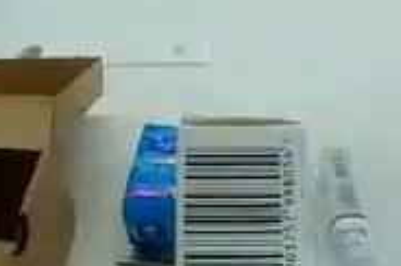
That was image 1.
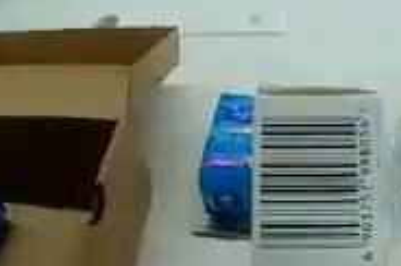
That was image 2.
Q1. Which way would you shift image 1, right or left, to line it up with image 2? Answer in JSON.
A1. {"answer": "right"}

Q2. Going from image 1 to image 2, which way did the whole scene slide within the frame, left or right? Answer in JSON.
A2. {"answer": "right"}

